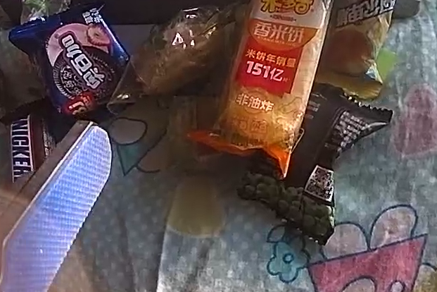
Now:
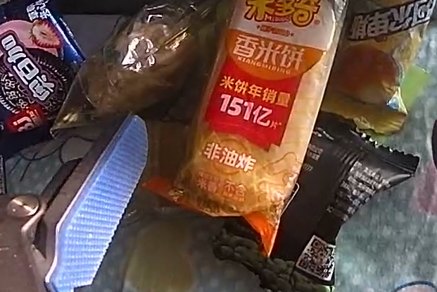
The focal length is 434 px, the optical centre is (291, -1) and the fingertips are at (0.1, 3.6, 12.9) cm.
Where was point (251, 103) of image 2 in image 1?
[268, 66]
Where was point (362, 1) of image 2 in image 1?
out of view
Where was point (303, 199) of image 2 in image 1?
[307, 141]
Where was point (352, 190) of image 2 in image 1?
[343, 130]
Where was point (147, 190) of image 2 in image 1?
[189, 142]
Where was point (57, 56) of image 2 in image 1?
[107, 53]
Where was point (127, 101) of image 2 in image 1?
[170, 80]
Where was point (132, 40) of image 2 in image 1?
[177, 30]
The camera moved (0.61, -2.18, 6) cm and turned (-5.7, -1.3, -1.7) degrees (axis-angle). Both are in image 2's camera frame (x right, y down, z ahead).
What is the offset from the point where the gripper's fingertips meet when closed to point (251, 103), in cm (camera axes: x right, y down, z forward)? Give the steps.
Same point in image 1: (268, 66)
Lens distortion: small
With the camera's turn undone = (268, 66) rotated by (5.7, 1.3, 1.7) degrees = (277, 22)
Disparity in y = 22 − 103 = -81 px
Pixels from centre = 22 − (-1) = 23 px
Depth = (focal length × move down − pixels from centre × move ahead) ÷ disparity = (434 × (-2.18) − 23 × 6) ÷ (-81) = (-946.12 − 138) ÷ (-81) = -1084.12 ÷ (-81) = 13.4 cm
Right of the camera = (x − centre x) × depth ÷ focal length = (251 − 291) × 13.4 ÷ 434 = -1.2 cm
Down from the camera = (y − centre y) × depth ÷ focal length = (103 − (-1)) × 13.4 ÷ 434 = 3.2 cm
Offset = (right, down, depth) − fingertips = (-1.2, 3.2, 13.4) − (0.1, 3.6, 12.9) = (-1.3, -0.4, 0.5) cm
Is that point where the fingertips would close? yes
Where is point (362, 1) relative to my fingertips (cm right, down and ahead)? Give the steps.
Same point in image 1: out of view, so can't triangulate
Estimated depth ≈ 15.4 cm
Right of the camera = (x − centre x) × depth ÷ focal length = (362 − 291) × 15.4 ÷ 434 = 2.5 cm
Down from the camera = (y − centre y) × depth ÷ focal length = (1 − (-1)) × 15.4 ÷ 434 = 0.1 cm
Offset = (right, down, depth) − fingertips = (2.5, 0.1, 15.4) − (0.1, 3.6, 12.9) = (2.4, -3.5, 2.5) cm
Is that point where the fingertips would close? no
